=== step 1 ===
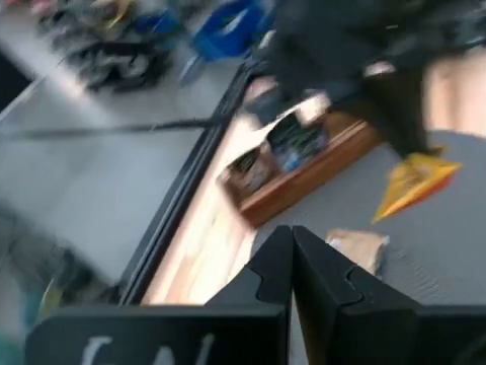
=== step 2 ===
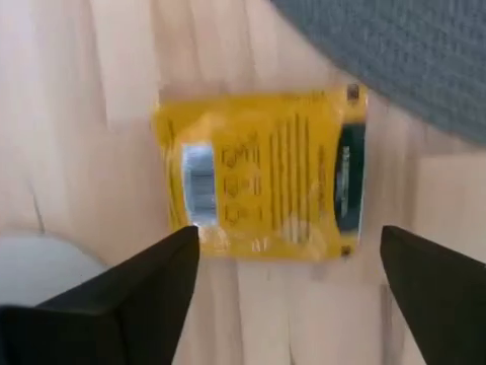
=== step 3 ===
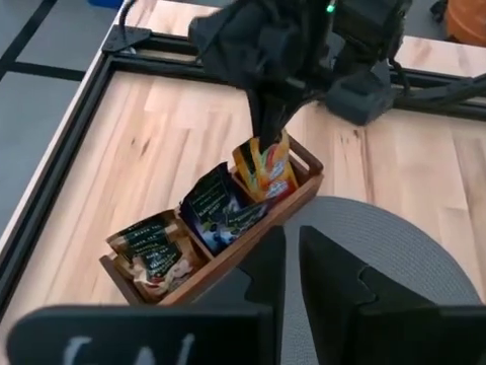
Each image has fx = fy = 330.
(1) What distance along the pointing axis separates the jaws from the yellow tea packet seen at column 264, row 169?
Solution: 24.5 centimeters
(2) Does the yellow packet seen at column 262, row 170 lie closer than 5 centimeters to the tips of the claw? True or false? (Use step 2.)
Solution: True
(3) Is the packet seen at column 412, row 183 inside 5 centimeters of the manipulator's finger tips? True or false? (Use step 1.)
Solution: False
